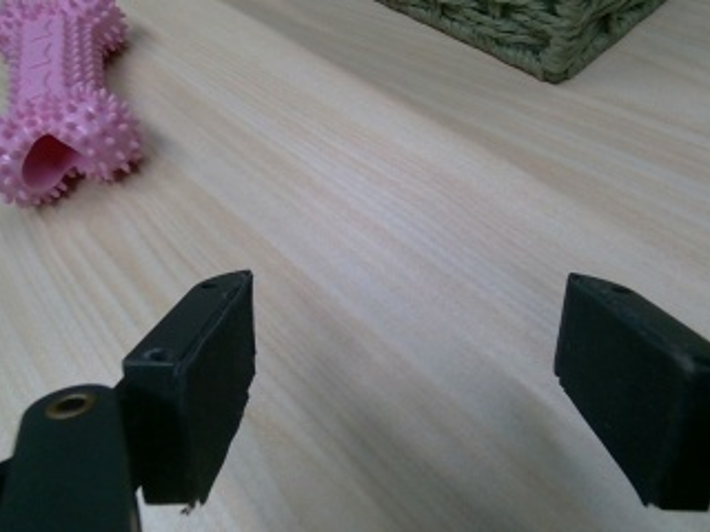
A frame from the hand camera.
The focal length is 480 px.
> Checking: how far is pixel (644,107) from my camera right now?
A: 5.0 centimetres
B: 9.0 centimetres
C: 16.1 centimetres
C: 16.1 centimetres
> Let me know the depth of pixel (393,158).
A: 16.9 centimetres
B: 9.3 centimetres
A: 16.9 centimetres
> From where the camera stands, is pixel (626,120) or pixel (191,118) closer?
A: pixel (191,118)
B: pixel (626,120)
B: pixel (626,120)
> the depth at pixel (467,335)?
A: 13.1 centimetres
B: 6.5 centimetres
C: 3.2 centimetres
A: 13.1 centimetres
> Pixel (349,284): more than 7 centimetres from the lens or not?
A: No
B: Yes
B: Yes
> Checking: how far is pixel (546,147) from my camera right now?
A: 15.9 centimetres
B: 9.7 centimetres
A: 15.9 centimetres
